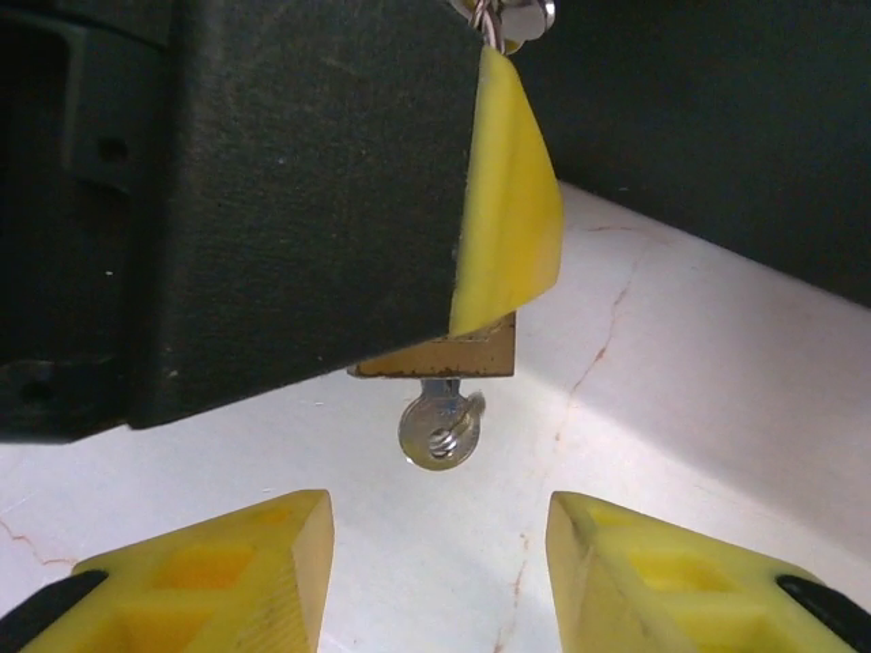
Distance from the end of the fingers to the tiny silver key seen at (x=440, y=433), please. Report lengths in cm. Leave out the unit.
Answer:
1.5
